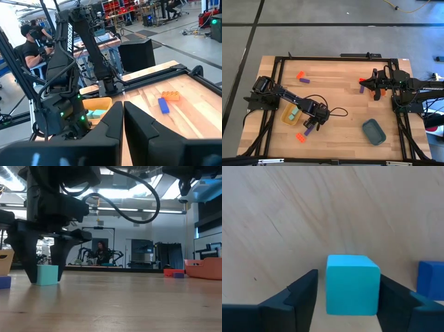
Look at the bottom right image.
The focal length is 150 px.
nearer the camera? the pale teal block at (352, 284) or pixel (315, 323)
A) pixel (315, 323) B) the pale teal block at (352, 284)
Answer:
B)
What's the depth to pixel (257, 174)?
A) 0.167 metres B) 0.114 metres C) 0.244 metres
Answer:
B)
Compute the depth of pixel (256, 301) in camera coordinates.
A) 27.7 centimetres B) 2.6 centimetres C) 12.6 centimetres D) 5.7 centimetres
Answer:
C)
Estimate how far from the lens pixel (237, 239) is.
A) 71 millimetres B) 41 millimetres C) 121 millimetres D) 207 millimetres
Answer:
C)
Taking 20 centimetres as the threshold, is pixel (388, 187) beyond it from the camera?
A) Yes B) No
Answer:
B)
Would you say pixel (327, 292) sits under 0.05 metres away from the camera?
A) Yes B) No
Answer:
B)
